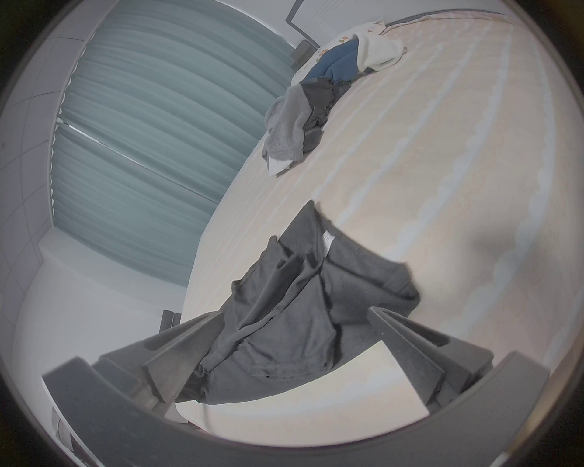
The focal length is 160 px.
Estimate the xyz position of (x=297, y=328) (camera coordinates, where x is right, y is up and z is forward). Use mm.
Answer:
(7, -102, 154)

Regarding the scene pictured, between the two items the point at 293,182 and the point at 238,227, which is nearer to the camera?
the point at 293,182

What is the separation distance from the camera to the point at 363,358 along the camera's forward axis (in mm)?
99

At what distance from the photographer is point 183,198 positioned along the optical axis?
145.4 centimetres

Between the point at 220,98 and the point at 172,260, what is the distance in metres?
2.031

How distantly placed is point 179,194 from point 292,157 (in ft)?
5.336

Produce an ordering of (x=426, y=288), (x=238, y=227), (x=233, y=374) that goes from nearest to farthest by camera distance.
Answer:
1. (x=426, y=288)
2. (x=233, y=374)
3. (x=238, y=227)

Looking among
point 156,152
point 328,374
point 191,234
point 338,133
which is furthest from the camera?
point 191,234

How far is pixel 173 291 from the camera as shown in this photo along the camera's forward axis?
2020 millimetres

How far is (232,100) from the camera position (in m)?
1.068

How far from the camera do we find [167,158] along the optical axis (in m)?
1.174

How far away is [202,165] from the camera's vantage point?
1.333 meters

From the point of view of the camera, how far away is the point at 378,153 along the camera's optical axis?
173 millimetres

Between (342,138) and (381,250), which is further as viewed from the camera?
(342,138)

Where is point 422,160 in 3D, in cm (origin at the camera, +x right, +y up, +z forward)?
(13.2, 7.4, 12.3)

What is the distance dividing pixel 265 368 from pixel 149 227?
2145mm

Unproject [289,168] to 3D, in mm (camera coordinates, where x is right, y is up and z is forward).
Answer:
(-6, 157, 364)

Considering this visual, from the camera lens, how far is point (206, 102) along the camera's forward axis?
1010 millimetres

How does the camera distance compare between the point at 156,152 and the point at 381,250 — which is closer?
the point at 381,250

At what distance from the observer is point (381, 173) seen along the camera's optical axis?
0.160m

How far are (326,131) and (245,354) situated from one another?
43.6 centimetres

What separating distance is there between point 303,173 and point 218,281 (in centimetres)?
39.8

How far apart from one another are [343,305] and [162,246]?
7.625 ft
